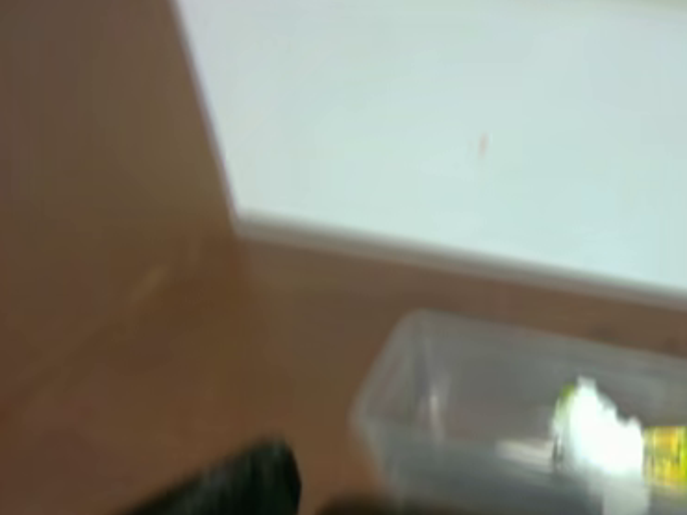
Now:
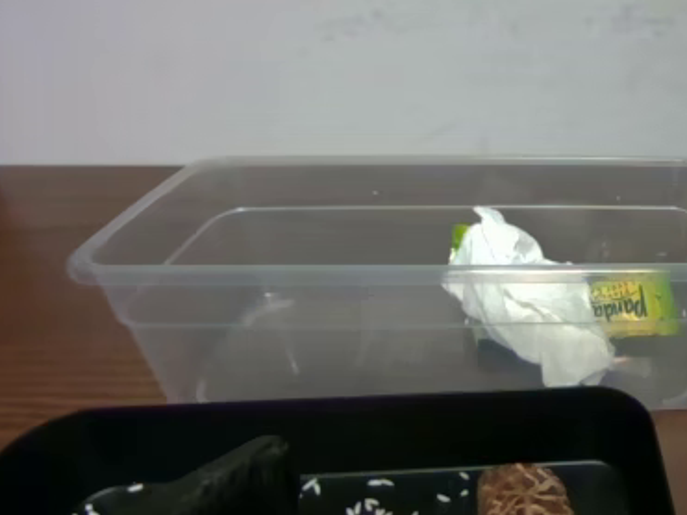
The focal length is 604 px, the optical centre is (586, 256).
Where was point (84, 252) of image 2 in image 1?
[358, 407]
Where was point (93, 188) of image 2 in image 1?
[309, 252]
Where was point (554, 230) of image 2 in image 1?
[628, 398]
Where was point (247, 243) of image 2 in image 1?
[427, 365]
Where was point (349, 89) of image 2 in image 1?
[497, 212]
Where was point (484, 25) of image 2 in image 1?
[606, 188]
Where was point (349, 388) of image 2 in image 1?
[487, 499]
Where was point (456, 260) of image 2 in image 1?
[561, 415]
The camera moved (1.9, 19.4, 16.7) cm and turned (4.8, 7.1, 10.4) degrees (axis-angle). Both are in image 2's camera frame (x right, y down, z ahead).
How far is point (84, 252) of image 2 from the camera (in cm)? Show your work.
Match in image 1: (358, 407)
Lens distortion: too large to triangulate
Estimated depth ≈ 26.7 cm
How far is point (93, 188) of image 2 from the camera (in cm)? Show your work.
Match in image 1: (309, 252)
Lens distortion: too large to triangulate
Estimated depth ≈ 55.0 cm
